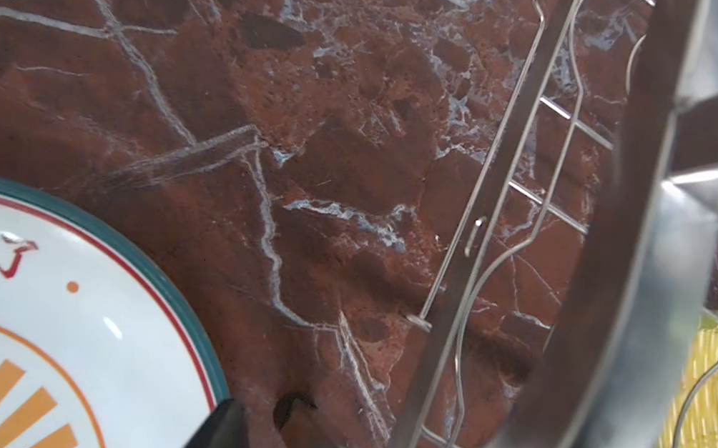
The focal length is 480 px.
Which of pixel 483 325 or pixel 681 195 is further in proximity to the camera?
pixel 483 325

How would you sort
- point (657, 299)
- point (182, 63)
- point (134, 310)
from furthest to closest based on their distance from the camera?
point (182, 63) > point (134, 310) > point (657, 299)

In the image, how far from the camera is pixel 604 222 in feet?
0.24

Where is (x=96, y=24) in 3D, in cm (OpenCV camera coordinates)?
(-10.1, -7.3, 18.2)

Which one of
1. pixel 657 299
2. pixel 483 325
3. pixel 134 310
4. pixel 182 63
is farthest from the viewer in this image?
pixel 483 325

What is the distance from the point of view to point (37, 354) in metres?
0.17

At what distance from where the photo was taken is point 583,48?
0.26 m

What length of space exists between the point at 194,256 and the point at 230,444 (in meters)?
0.11

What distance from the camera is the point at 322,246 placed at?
0.669ft

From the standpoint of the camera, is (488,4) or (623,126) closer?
(623,126)

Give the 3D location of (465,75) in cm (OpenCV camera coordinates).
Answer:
(5.4, -7.0, 23.1)

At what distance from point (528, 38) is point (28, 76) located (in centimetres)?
22.6

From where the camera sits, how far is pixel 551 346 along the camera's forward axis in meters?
0.07

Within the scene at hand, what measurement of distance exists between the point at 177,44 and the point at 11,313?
105 millimetres

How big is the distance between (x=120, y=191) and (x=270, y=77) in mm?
71

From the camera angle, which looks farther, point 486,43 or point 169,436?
point 486,43

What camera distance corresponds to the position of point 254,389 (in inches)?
7.60

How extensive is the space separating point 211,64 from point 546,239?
0.568 ft

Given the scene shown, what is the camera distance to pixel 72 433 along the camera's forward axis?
0.17 meters

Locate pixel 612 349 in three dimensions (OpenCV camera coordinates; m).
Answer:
(0.034, 0.015, 0.064)

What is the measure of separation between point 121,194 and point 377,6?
0.442ft

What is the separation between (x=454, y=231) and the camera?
22.3 cm

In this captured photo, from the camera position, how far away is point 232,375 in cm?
19.1
